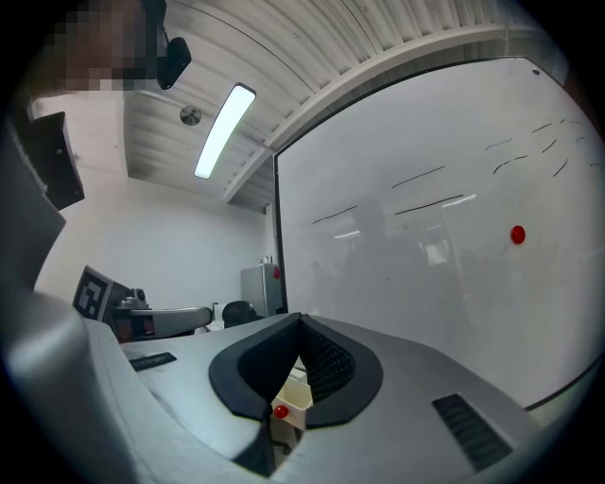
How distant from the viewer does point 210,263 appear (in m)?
2.09

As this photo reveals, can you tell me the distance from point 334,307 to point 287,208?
0.33 meters

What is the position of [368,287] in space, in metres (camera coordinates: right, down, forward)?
(0.133, 0.099, 0.273)

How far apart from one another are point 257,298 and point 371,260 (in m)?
2.13

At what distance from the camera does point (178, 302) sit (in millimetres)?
1580

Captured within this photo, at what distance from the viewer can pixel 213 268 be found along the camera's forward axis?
2.09 m

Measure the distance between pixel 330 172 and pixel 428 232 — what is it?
286mm

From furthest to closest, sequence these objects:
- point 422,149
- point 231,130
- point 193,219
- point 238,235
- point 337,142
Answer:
1. point 238,235
2. point 193,219
3. point 231,130
4. point 337,142
5. point 422,149

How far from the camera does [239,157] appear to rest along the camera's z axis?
188.0 cm

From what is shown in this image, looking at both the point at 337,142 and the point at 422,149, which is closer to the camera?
the point at 422,149

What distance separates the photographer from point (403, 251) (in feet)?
0.80

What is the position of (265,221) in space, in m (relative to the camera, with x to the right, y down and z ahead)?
(-0.867, -0.417, 3.142)

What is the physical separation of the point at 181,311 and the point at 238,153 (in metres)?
2.30

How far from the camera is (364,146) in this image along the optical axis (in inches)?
12.67

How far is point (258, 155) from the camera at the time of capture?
175.4 centimetres

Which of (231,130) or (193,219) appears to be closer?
(231,130)

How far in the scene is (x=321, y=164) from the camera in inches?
15.82

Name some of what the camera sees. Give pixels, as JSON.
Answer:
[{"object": "box", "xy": [295, 396]}]
